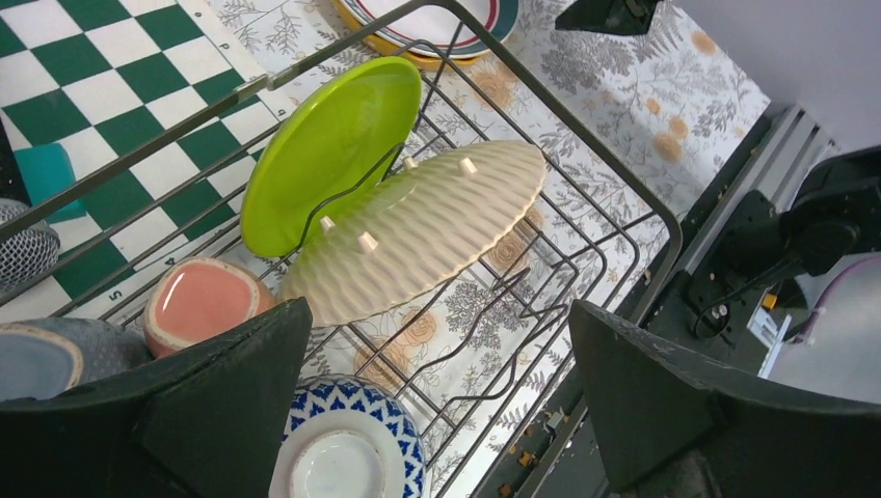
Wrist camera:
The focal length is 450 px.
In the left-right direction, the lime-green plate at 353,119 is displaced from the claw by 0.05 metres left.
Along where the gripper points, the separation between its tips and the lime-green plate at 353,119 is 0.14 metres.
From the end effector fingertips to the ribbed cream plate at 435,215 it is 0.08 metres.
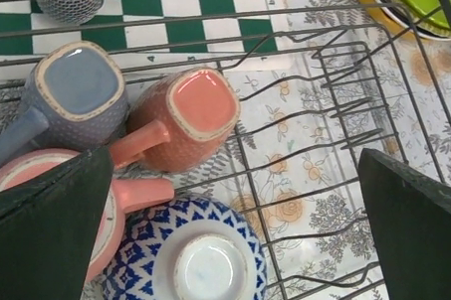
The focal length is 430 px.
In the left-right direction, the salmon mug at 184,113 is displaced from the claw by 0.03 metres left.
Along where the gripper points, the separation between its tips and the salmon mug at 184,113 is 0.07 metres.
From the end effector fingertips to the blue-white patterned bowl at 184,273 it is 0.14 metres.
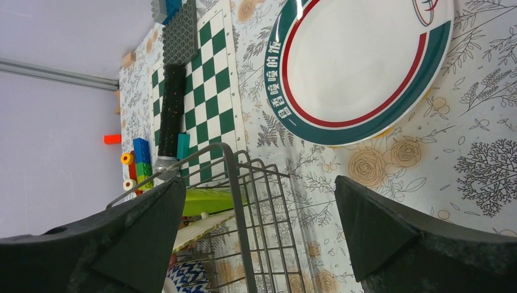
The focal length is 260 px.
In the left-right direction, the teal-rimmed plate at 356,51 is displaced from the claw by 0.10 metres right.
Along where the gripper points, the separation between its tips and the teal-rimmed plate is 0.17 metres.
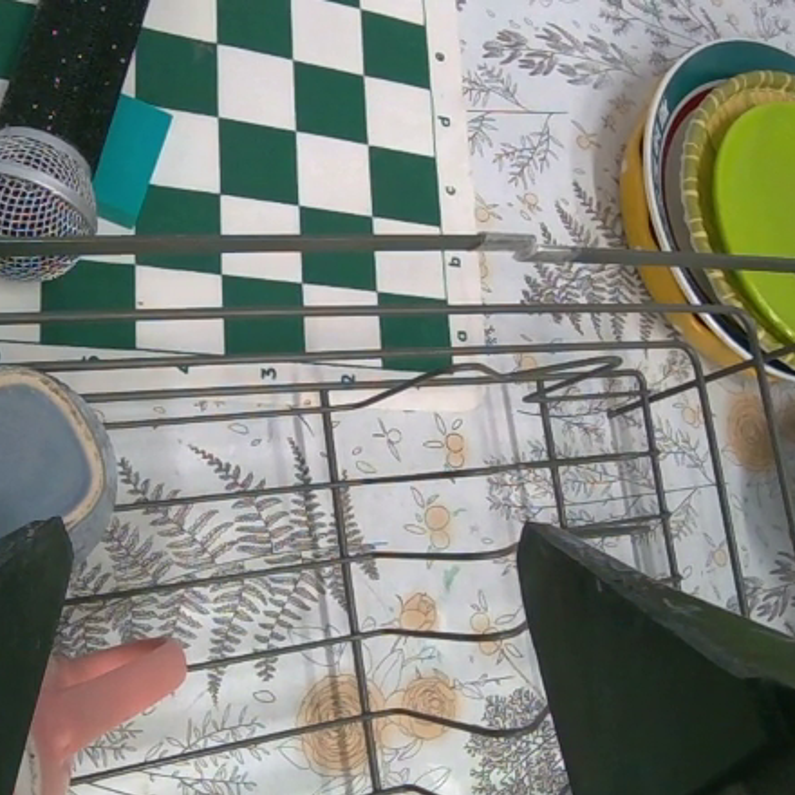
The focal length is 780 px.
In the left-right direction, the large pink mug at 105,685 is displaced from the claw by 0.05 metres left.
